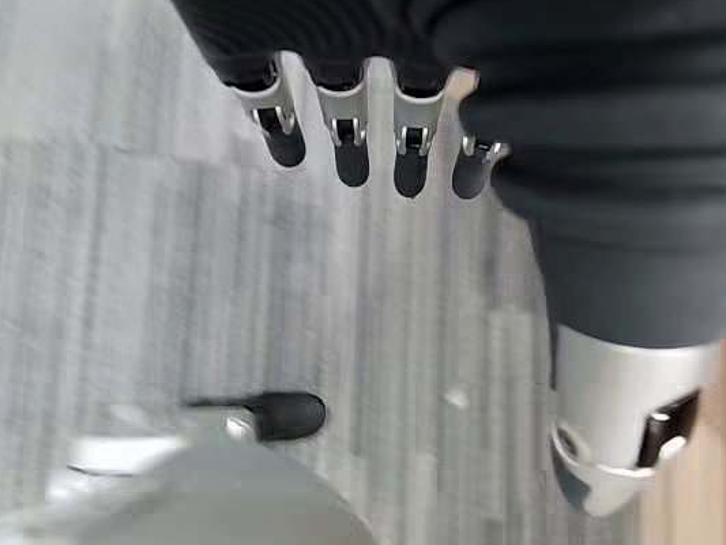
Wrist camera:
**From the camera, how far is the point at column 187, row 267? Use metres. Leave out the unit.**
0.579

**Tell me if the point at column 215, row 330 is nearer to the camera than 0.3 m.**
no

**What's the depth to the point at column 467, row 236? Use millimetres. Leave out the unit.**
662

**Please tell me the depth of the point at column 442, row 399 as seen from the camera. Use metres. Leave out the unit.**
0.613

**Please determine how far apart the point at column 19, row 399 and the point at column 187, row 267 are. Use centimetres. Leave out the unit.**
24.5

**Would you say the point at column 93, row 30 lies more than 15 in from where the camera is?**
yes

